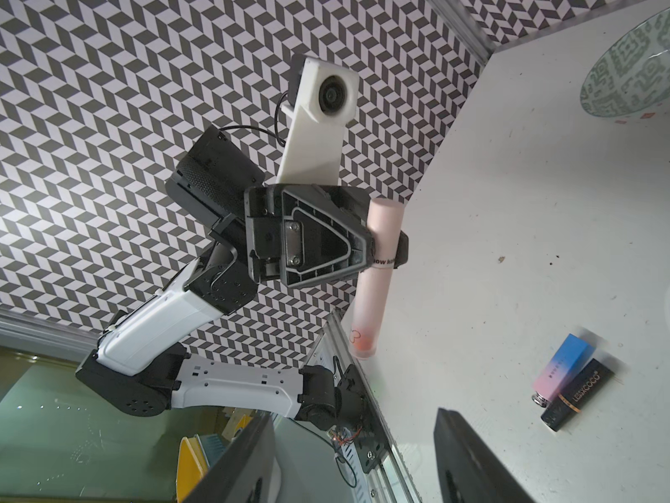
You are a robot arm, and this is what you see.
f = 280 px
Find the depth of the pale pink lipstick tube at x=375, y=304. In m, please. 0.162 meters
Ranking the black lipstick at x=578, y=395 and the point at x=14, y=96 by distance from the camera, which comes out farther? The point at x=14, y=96
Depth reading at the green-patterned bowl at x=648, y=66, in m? 0.337 meters
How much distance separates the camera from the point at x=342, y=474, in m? 0.494 meters
